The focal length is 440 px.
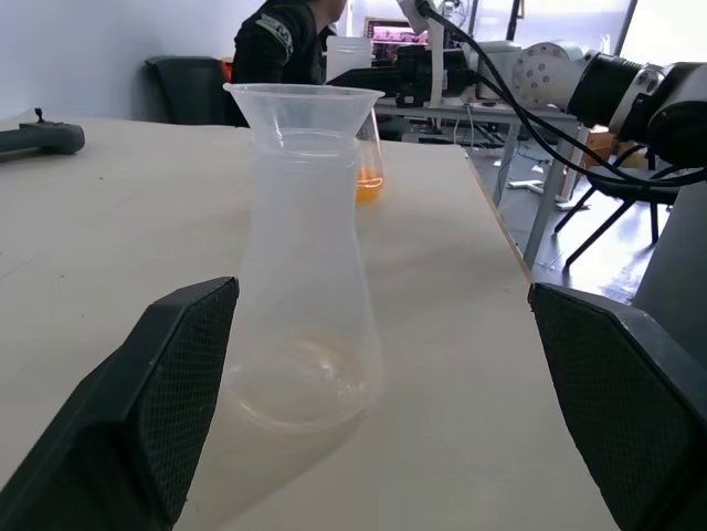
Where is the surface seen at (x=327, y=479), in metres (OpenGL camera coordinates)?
(-0.010, -0.087, -0.179)

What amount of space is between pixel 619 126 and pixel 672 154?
0.05m

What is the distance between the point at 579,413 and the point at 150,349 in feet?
0.25

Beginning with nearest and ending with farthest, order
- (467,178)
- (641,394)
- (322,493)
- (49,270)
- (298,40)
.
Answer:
(641,394) < (322,493) < (49,270) < (467,178) < (298,40)

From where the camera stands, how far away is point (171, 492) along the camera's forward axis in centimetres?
6.6

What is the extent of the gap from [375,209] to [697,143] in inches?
10.79

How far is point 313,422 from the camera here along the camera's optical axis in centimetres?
20.5

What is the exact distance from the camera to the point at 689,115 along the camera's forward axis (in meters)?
0.32

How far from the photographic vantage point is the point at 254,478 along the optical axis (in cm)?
17.6

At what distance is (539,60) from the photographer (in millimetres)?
392

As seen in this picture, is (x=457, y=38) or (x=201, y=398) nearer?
(x=201, y=398)

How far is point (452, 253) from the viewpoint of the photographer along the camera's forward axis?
387 mm

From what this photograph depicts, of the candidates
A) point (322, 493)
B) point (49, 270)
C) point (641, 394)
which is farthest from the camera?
point (49, 270)

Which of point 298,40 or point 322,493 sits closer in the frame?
point 322,493

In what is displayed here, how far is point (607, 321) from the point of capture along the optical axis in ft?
0.24

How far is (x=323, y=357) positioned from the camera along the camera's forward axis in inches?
9.56

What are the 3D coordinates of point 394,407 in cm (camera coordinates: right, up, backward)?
(2.1, -7.0, -21.7)

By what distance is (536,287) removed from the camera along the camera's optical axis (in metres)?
0.10

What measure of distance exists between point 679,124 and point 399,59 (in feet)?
0.77

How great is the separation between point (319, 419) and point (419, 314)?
0.11 m

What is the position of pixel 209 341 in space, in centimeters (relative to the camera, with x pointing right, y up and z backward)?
(-2.7, -1.4, -8.1)

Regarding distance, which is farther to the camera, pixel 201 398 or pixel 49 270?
pixel 49 270

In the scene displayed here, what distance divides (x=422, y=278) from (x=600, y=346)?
0.27 metres
